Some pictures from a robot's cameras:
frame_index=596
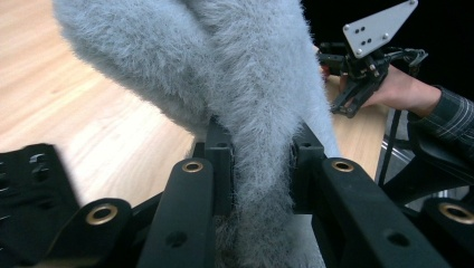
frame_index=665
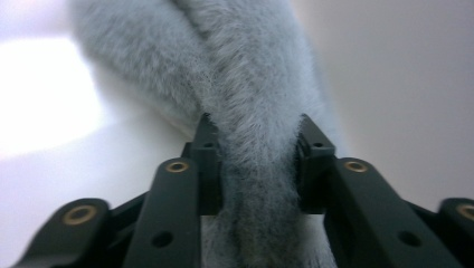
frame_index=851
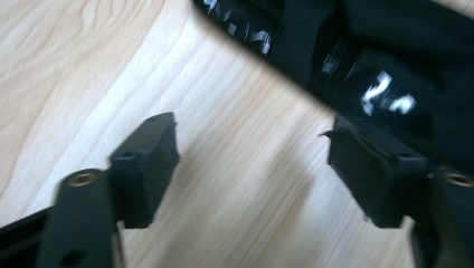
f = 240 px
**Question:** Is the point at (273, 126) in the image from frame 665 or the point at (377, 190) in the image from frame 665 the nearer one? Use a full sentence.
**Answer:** When the point at (273, 126) in the image from frame 665 and the point at (377, 190) in the image from frame 665 are compared by distance to the camera, the closer is the point at (377, 190) in the image from frame 665.

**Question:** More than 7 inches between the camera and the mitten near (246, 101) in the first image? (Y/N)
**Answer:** N.

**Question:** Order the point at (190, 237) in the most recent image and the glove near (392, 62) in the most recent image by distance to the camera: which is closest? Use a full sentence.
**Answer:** Measured from the camera, the closer of the point at (190, 237) in the most recent image and the glove near (392, 62) in the most recent image is the point at (190, 237) in the most recent image.

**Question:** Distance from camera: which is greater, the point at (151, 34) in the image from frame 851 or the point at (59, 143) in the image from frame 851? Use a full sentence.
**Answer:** Out of the point at (151, 34) in the image from frame 851 and the point at (59, 143) in the image from frame 851, the one further from the camera is the point at (151, 34) in the image from frame 851.

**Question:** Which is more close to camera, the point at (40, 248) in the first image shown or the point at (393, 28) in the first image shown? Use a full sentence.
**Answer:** Looking at the point at (40, 248) in the first image shown and the point at (393, 28) in the first image shown, the camera sits closer to the point at (40, 248) in the first image shown.

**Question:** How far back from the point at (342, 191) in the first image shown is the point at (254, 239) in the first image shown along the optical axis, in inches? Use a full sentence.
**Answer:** Seen from the camera, the point at (254, 239) in the first image shown lies further off than the point at (342, 191) in the first image shown by about 1.0 inches.

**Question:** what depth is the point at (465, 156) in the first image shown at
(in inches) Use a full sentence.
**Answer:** The point at (465, 156) in the first image shown lies at roughly 15.2 inches from the camera.

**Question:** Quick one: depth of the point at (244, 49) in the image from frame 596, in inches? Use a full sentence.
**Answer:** The z-distance from the camera to the point at (244, 49) in the image from frame 596 is 3.5 inches.

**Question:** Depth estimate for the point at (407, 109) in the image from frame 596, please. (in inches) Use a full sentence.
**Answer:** The point at (407, 109) in the image from frame 596 appears at a camera distance of 15.1 inches.

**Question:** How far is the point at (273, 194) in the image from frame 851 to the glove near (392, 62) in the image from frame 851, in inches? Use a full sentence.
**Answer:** Taking depth into account, the point at (273, 194) in the image from frame 851 and the glove near (392, 62) in the image from frame 851 are 3.6 inches apart.

